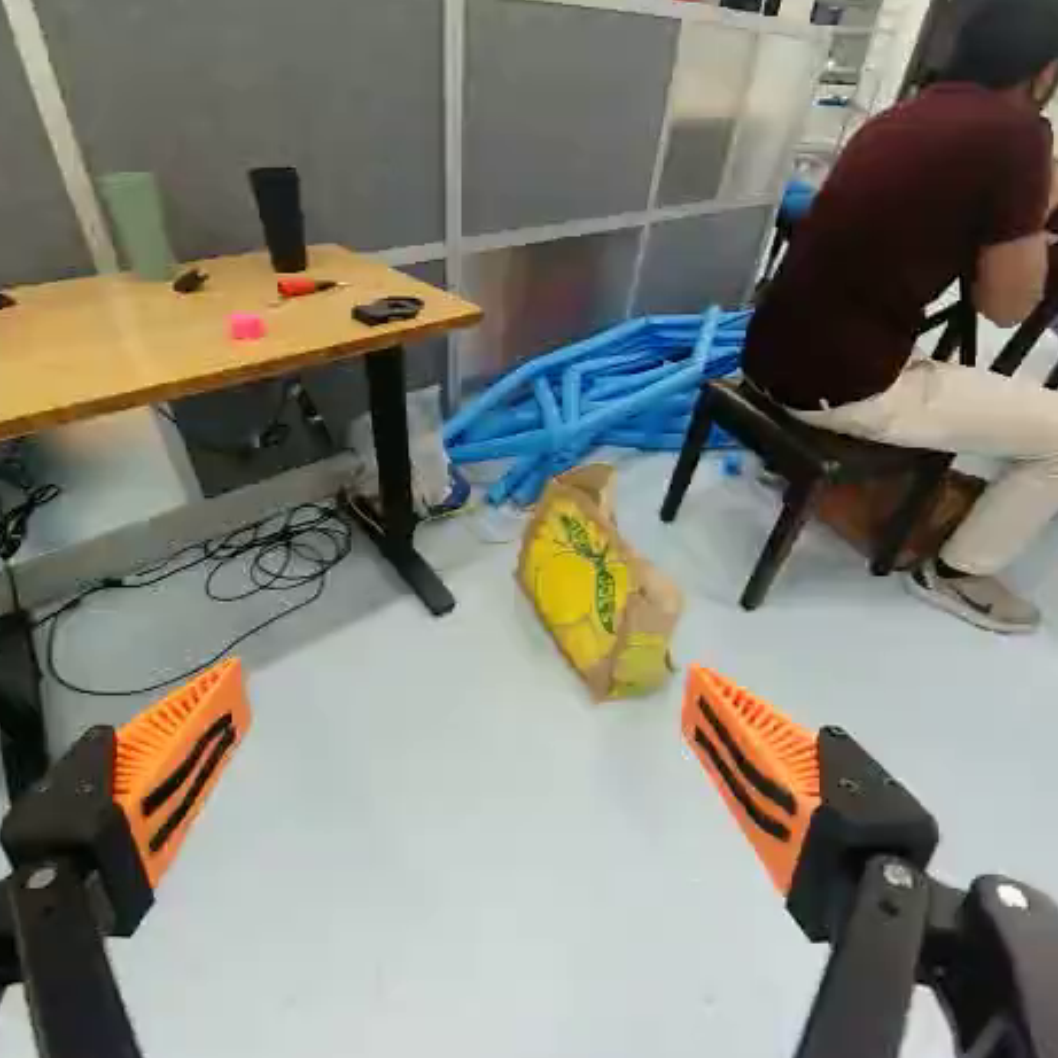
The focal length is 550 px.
To push the green cup out of the shot without it ever being centred, should the camera turn right or left?
A) left B) right

B)

To slide the green cup away from the centre of the photo, which side of it should you push on, right or left?
A) right B) left

A)

If you covered the right half of this photo with your hand, would most of the black tumbler still be visible?
A) yes B) no

A)

If the black tumbler is the target, which direction of camera turn would correct the aim, left or right?
A) right B) left

B)

